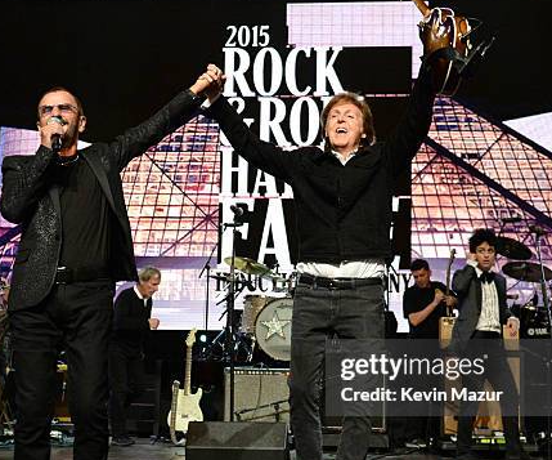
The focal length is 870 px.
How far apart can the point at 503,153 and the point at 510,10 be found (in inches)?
67.2

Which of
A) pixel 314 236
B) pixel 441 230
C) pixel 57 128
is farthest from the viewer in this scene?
pixel 441 230

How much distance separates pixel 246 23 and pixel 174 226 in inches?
100

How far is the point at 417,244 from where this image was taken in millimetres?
9716

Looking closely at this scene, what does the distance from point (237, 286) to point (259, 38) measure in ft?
10.0

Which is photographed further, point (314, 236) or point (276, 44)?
point (276, 44)

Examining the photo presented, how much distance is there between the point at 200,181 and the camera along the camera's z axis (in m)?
10.3

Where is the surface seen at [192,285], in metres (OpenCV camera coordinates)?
(-0.96, 0.64, 9.91)

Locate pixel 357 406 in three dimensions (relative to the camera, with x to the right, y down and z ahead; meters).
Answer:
(0.33, 0.71, 3.48)

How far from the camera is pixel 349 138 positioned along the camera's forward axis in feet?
12.0

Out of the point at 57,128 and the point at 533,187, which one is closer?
the point at 57,128

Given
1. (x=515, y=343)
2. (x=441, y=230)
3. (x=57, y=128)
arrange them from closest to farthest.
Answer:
(x=57, y=128), (x=515, y=343), (x=441, y=230)

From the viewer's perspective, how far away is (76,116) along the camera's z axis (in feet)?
10.5

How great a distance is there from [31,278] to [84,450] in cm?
63

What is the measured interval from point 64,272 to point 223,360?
18.8 feet

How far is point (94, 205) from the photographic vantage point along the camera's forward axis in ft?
10.4

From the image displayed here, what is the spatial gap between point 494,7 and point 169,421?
236 inches

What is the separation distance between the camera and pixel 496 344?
24.9ft

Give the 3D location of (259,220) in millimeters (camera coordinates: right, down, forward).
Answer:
(-195, -104, 10052)

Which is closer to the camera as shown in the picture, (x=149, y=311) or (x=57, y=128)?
(x=57, y=128)

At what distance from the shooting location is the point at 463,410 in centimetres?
768

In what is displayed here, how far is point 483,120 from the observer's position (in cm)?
1006

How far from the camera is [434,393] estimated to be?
27.0 ft
